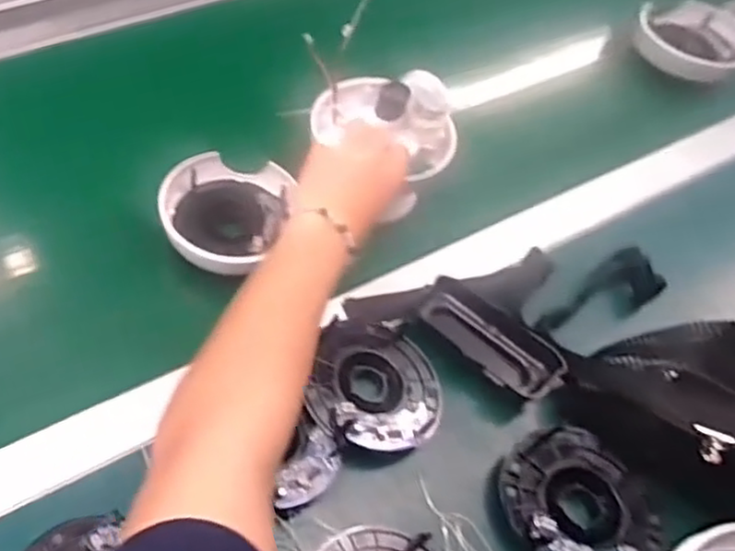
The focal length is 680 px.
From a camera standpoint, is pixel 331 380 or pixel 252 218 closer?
pixel 331 380

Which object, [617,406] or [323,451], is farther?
[617,406]

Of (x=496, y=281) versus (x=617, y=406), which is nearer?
(x=617, y=406)

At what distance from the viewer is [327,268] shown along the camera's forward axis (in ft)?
1.462

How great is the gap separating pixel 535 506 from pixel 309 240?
0.747 ft

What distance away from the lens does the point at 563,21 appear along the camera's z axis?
5.642 feet

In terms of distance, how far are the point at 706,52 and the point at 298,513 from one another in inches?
27.54

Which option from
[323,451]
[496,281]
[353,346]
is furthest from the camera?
[496,281]

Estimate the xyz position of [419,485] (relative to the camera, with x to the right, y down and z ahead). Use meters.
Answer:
(0.029, 0.143, 0.487)

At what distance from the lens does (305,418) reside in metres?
0.471

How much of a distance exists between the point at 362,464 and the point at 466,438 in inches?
3.25

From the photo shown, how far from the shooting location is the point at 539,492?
0.493 meters

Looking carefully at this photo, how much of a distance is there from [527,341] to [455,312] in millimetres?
56

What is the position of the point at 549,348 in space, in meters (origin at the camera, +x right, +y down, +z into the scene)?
(0.125, 0.055, 0.554)

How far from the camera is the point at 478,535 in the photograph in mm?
477

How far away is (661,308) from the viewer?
0.732 meters

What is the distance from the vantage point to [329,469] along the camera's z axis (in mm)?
454

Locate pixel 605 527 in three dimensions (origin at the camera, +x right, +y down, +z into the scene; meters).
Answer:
(0.144, 0.163, 0.490)

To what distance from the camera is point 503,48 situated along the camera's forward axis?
1.851m

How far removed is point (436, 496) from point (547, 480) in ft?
0.239

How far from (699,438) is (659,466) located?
38mm

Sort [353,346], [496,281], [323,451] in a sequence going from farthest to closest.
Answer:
[496,281] → [353,346] → [323,451]

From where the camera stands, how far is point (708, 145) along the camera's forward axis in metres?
1.268
